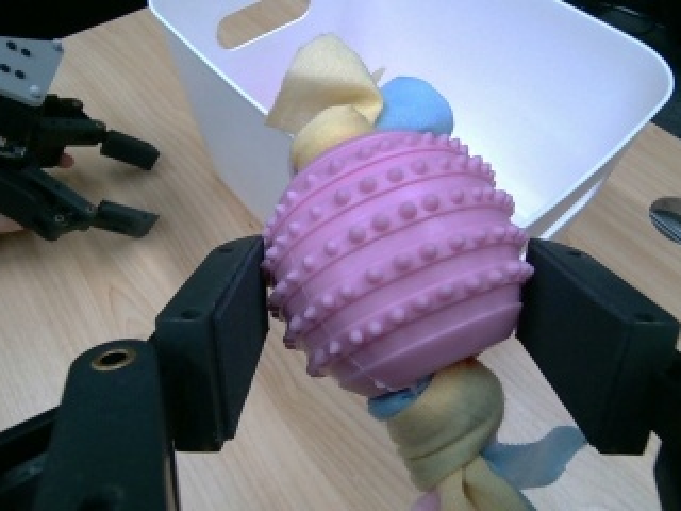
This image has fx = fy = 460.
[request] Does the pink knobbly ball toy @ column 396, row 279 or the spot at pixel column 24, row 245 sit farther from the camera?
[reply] Farther: the spot at pixel column 24, row 245
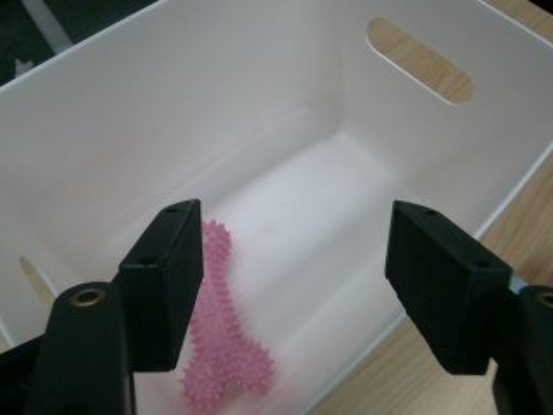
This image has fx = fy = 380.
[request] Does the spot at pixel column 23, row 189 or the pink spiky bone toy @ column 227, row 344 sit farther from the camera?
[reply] Farther: the pink spiky bone toy @ column 227, row 344
